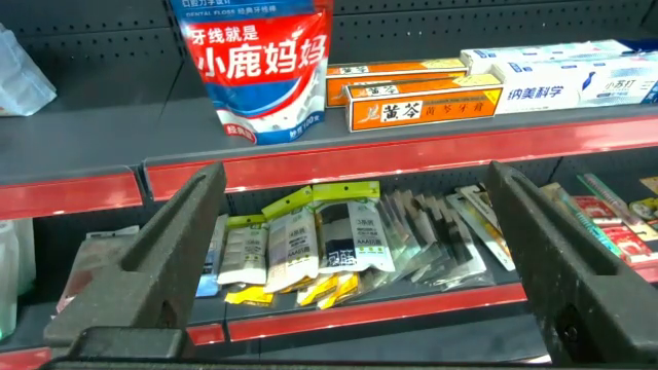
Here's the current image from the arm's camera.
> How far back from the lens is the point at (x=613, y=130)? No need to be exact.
The point at (x=613, y=130) sits about 41cm away.
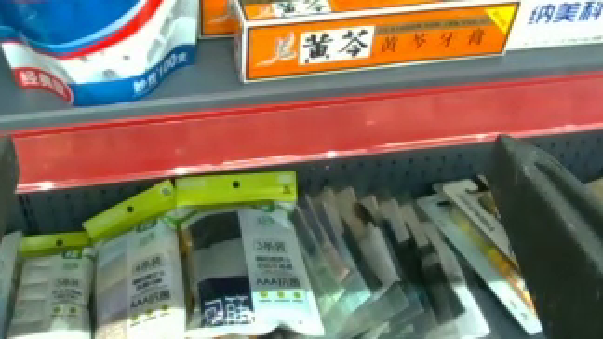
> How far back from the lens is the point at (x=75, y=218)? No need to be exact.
The point at (x=75, y=218) sits about 78cm away.
